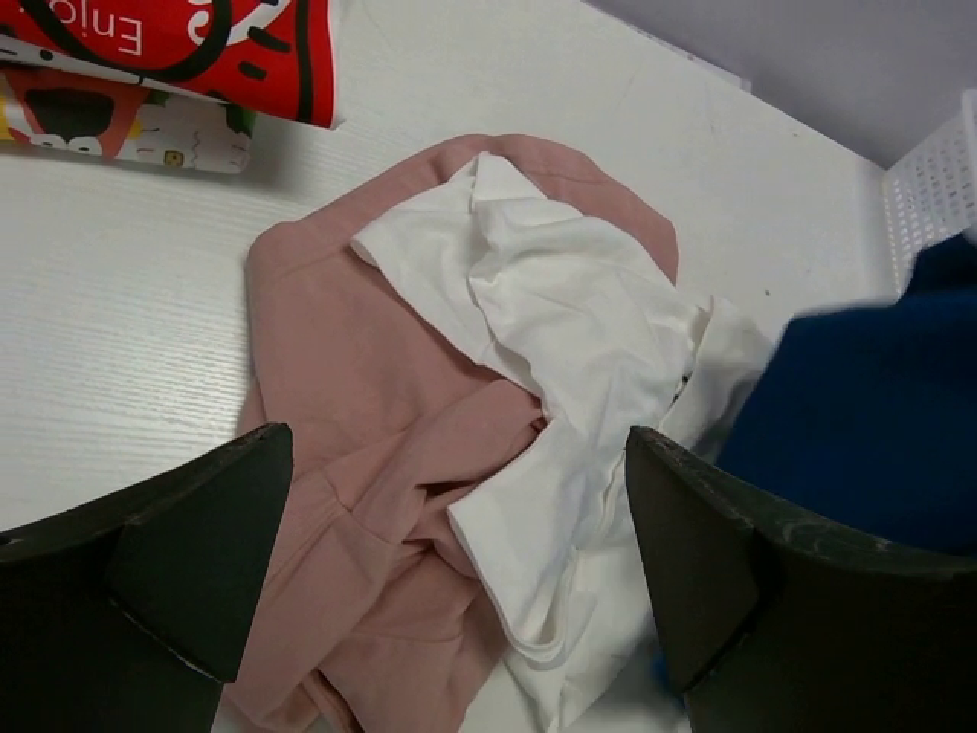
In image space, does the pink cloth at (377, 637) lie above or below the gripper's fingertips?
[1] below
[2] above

1

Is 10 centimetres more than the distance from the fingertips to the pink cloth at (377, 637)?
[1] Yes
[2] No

2

